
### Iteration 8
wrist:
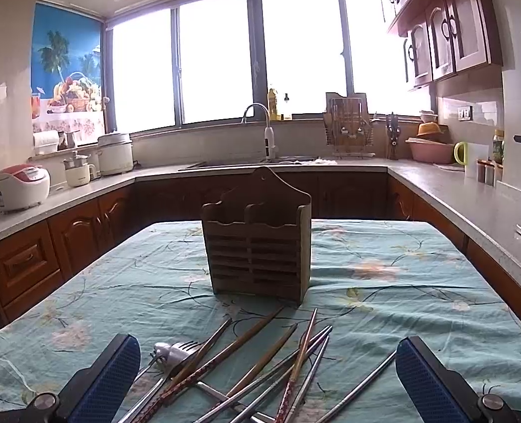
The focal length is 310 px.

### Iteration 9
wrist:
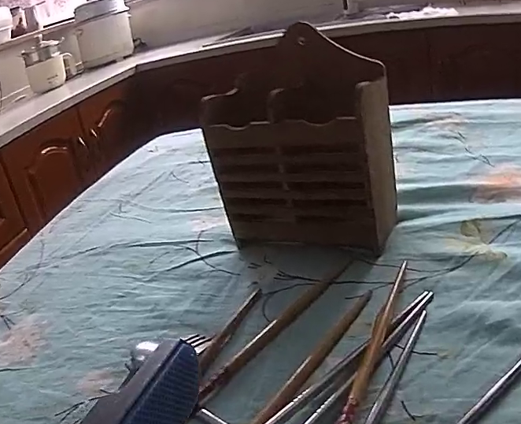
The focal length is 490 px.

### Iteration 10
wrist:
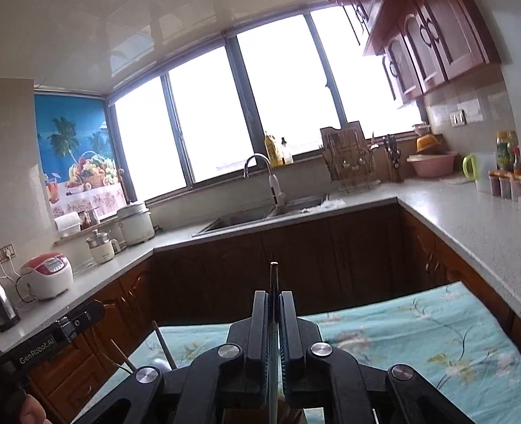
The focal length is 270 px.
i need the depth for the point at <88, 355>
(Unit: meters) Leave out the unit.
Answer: 0.8
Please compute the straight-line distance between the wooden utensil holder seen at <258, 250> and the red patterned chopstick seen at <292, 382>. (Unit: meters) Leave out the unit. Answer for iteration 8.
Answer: 0.2
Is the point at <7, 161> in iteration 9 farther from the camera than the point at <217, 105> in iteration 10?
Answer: no
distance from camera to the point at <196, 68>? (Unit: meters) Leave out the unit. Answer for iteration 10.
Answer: 1.8
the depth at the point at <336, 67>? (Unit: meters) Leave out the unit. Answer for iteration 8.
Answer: 1.8
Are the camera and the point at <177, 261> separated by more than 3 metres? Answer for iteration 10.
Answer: no
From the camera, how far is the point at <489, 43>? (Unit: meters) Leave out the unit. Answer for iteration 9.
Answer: 1.2
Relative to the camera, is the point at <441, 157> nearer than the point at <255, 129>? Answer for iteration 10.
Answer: yes
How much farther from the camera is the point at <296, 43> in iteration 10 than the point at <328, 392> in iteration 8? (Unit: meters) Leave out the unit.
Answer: 1.4
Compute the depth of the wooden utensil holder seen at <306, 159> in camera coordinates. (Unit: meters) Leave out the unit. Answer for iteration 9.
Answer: 0.3
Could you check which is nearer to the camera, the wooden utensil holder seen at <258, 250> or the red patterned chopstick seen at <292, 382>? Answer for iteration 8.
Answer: red patterned chopstick
